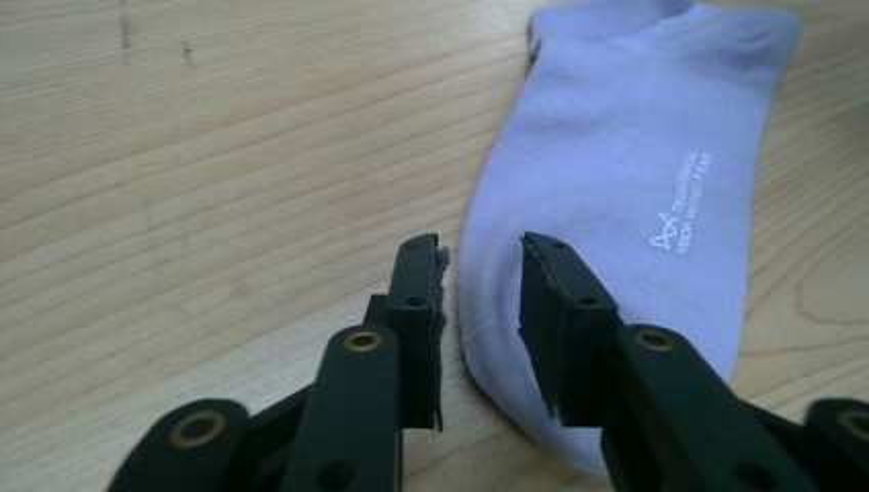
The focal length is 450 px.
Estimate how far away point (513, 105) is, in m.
0.158
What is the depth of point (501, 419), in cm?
10.9
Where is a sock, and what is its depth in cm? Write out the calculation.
Pixel: (619, 171)
Endpoints: (473, 200), (747, 253)
Apparent span = sqrt((747 - 473)^2 + (253 - 200)^2) = 279 px
Real span ≈ 8.4 cm
Distance from the camera = focal length * real span / apparent span = 450 * 8.4 / 279 = 13.5 cm
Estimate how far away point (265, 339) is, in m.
0.119
